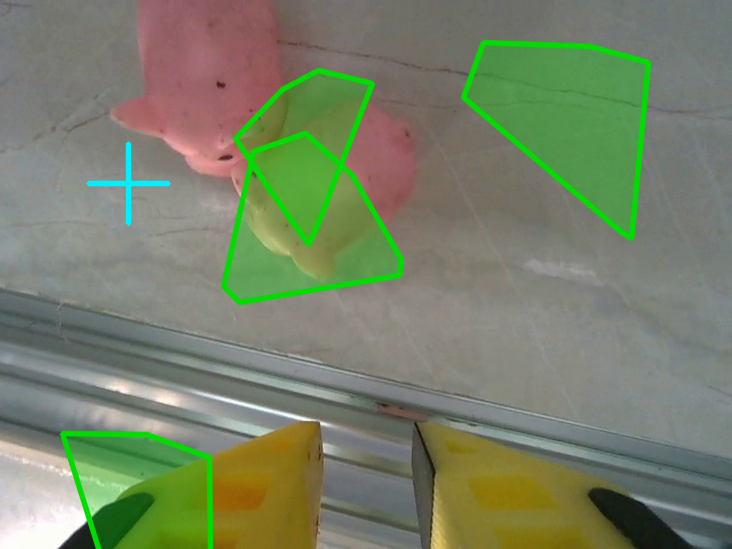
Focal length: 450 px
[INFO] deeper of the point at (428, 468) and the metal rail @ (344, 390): The metal rail @ (344, 390).
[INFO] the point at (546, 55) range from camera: 100 millimetres.
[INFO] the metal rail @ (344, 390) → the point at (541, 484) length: 94 millimetres.
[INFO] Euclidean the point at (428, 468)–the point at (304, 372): 85 millimetres.
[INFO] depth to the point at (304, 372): 153 millimetres.
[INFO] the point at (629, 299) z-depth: 120 millimetres.
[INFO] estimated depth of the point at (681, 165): 104 millimetres.
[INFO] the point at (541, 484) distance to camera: 66 millimetres.
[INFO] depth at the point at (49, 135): 134 millimetres.
